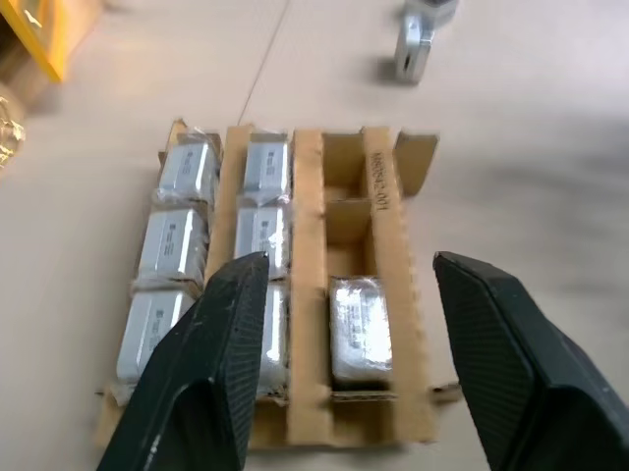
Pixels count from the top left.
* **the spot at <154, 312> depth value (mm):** 171
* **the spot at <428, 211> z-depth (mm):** 259
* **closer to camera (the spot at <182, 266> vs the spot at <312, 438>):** spot at <312, 438>
